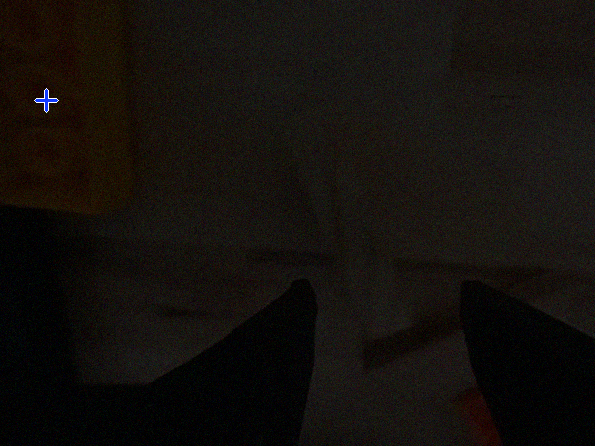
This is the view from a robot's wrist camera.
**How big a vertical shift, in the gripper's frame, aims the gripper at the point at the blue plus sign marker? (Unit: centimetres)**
5.1 cm up

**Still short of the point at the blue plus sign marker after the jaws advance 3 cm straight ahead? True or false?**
false

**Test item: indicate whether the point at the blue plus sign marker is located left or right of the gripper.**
left

